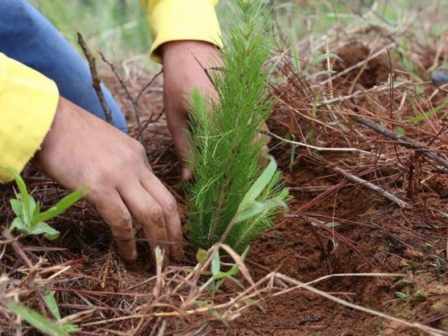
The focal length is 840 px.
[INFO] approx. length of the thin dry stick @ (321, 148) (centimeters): 12.9
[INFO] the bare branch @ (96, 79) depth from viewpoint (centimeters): 92.0
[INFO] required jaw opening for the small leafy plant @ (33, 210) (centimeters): 5.9
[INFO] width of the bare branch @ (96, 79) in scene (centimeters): 0.8
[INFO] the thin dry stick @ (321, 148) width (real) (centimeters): 0.4
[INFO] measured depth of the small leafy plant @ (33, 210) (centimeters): 68.6
